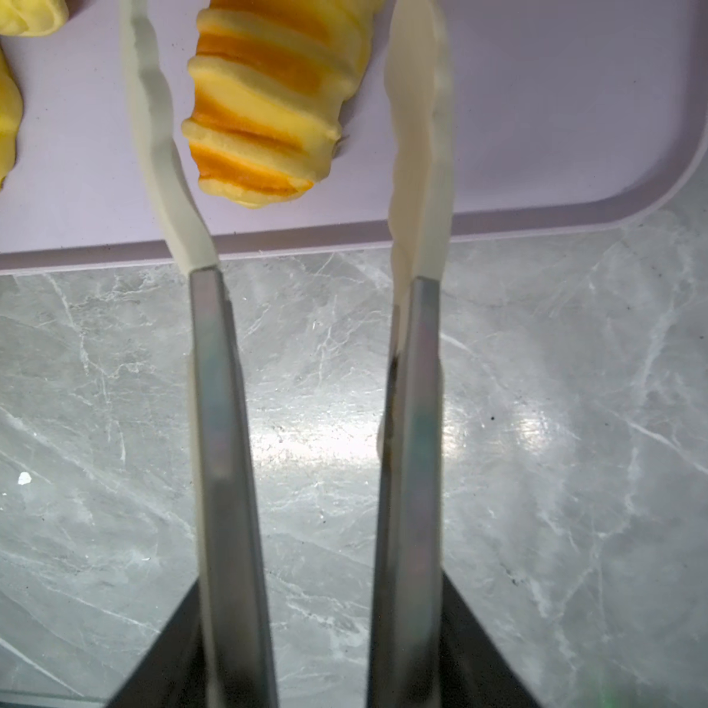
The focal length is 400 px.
Of left or right, which half of the picture contains the part of the lilac tray at (586,84)?
Right.
If the lilac tray at (586,84) were pushed directly toward the centre of the photo, which way would it move in the image, left or right?
Left.
